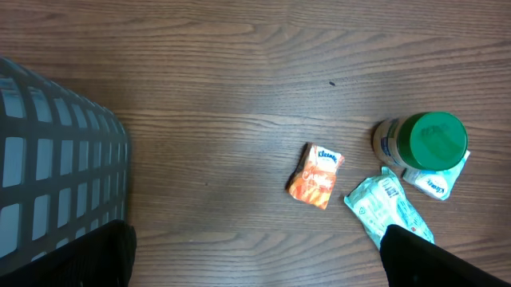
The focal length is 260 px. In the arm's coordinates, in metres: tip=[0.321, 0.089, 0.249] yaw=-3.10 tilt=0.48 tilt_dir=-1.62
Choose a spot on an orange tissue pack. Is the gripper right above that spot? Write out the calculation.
Orange tissue pack: pixel (311, 186)
Spot straight below the gripper: (246, 172)
Offset right in the picture ≈ 0.083 m
Offset up in the picture ≈ -0.015 m
Picture right, in the arm's axes = (cos(yaw), sin(yaw)) = (cos(-3.10), sin(-3.10)) = (-0.999, -0.042)
Picture up, in the arm's axes = (-sin(yaw), cos(yaw)) = (0.042, -0.999)
Move = offset right × picture right + offset up × picture up = 0.083 × (-0.999, -0.042) + (-0.015) × (0.042, -0.999) = (-0.084, 0.011) m
New position = tip + move = (0.321, 0.089) + (-0.084, 0.011) = (0.237, 0.100) m
Length of the move = √((-0.084)² + 0.011²) = 0.085 m
Lined up (within 0.02 m)? 0.085 ≥ 0.02, so no
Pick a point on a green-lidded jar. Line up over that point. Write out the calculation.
Green-lidded jar: pixel (421, 139)
Spot straight below the gripper: (246, 172)
Offset right in the picture ≈ 0.187 m
Offset up in the picture ≈ 0.043 m
Picture right, in the arm's axes = (cos(yaw), sin(yaw)) = (cos(-3.10), sin(-3.10)) = (-0.999, -0.042)
Picture up, in the arm's axes = (-sin(yaw), cos(yaw)) = (0.042, -0.999)
Move = offset right × picture right + offset up × picture up = 0.187 × (-0.999, -0.042) + 0.043 × (0.042, -0.999) = (-0.185, -0.051) m
New position = tip + move = (0.321, 0.089) + (-0.185, -0.051) = (0.136, 0.038) m
Length of the move = √((-0.185)² + (-0.051)²) = 0.192 m
Already lined up (within 0.02 m)? 0.192 ≥ 0.02, so no
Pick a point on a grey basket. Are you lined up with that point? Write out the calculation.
Grey basket: pixel (66, 146)
Spot straight below the gripper: (246, 172)
Offset right in the picture ≈ -0.136 m
Offset up in the picture ≈ 0.033 m
Picture right, in the arm's axes = (cos(yaw), sin(yaw)) = (cos(-3.10), sin(-3.10)) = (-0.999, -0.042)
Picture up, in the arm's axes = (-sin(yaw), cos(yaw)) = (0.042, -0.999)
Move = offset right × picture right + offset up × picture up = -0.136 × (-0.999, -0.042) + 0.033 × (0.042, -0.999) = (0.137, -0.027) m
New position = tip + move = (0.321, 0.089) + (0.137, -0.027) = (0.458, 0.062) m
Length of the move = √(0.137² + (-0.027)²) = 0.140 m
Lined up (within 0.02 m)? 0.140 ≥ 0.02, so no
